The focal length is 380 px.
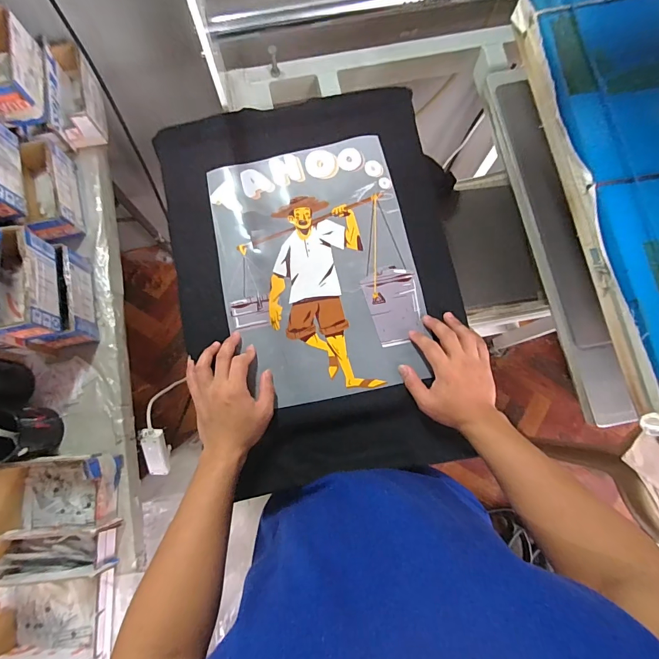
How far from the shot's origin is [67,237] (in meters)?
0.684

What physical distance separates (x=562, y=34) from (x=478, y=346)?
42.4cm

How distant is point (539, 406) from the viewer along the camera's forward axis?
1457 millimetres

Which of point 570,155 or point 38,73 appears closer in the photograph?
point 570,155

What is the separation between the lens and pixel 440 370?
49.7 cm

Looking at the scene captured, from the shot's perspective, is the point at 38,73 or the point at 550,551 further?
the point at 38,73

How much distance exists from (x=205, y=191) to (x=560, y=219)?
1.780 ft

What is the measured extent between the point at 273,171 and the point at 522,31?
39.9 centimetres

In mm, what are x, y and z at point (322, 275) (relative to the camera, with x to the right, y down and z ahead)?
(-11, -79, 567)

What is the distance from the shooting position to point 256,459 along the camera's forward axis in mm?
508

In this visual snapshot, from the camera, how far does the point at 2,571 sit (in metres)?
0.544

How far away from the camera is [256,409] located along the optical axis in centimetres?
48.5

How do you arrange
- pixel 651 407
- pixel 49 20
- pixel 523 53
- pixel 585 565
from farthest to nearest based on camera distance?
pixel 49 20
pixel 523 53
pixel 651 407
pixel 585 565

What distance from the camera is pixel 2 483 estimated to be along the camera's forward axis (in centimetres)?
55.1

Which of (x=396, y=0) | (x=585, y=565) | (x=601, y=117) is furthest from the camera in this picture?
(x=396, y=0)

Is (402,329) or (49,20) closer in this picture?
(402,329)

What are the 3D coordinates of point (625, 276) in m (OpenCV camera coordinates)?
(0.344, -0.061, 0.455)

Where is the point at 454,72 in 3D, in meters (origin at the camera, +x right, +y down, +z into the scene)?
(0.332, -0.687, 1.060)

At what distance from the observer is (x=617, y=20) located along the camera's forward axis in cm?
52.9

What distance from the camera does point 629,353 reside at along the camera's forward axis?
462mm

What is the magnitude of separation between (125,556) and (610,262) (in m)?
0.822

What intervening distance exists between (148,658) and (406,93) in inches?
32.31

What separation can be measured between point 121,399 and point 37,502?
8.01 inches
